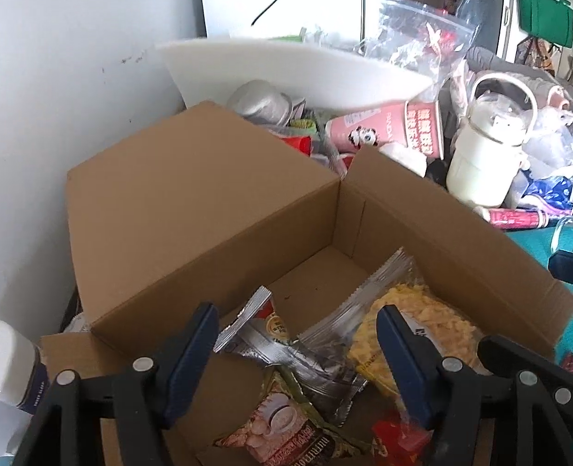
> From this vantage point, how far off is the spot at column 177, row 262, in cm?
I'd say 18.1 cm.
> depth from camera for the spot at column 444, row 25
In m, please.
It's 0.317 m away.
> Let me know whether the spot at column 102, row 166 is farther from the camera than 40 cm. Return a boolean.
False
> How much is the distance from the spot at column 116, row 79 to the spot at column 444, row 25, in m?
roughly 0.574 m
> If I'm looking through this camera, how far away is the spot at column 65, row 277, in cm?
I'd estimate 28.9 cm.
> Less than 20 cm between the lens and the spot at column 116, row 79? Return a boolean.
False
